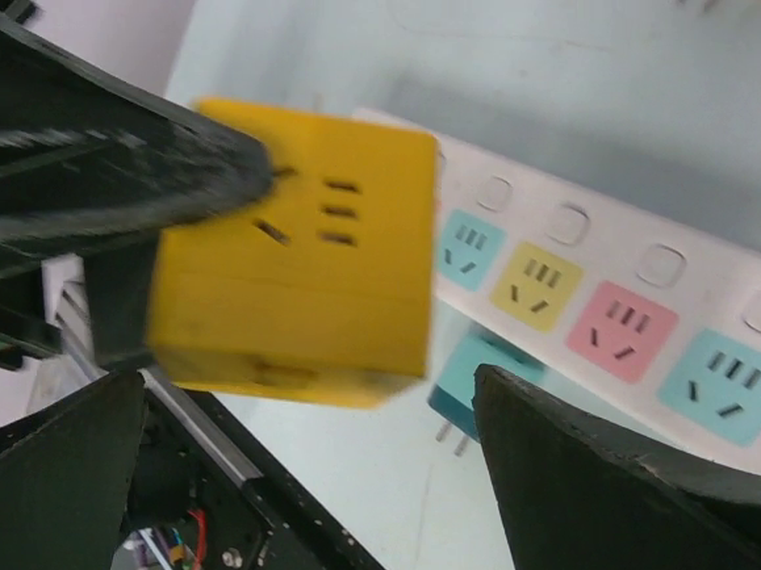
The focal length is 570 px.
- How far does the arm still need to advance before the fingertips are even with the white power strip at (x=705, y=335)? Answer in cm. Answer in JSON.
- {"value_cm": 5.0}
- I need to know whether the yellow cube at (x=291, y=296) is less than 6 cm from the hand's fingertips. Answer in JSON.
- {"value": true}
